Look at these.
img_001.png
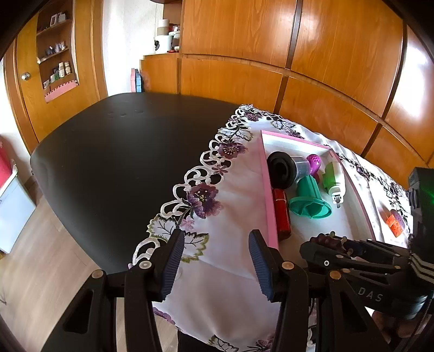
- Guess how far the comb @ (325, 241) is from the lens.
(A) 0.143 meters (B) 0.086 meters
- (A) 0.143 meters
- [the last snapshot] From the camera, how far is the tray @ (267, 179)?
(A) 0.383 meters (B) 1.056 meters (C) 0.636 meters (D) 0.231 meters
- (D) 0.231 meters
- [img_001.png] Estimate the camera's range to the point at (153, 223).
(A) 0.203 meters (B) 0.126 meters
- (A) 0.203 meters
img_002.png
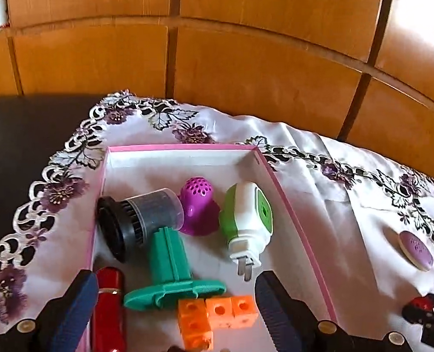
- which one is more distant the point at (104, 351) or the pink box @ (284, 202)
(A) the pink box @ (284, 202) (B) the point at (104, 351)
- (A) the pink box @ (284, 202)
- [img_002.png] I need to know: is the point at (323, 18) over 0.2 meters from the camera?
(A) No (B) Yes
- (B) Yes
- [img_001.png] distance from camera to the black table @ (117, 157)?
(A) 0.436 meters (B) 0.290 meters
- (B) 0.290 meters
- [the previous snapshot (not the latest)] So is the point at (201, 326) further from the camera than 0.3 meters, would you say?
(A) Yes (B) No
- (B) No
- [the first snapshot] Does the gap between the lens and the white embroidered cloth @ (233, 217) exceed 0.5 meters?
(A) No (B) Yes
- (A) No
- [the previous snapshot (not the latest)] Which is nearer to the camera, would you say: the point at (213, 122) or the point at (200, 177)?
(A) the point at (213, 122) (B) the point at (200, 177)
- (B) the point at (200, 177)
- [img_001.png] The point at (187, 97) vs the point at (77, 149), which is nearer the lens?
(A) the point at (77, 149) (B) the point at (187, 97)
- (A) the point at (77, 149)
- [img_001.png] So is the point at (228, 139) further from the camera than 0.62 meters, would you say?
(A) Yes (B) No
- (B) No
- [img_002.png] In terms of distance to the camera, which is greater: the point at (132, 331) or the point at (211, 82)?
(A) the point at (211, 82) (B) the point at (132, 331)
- (A) the point at (211, 82)
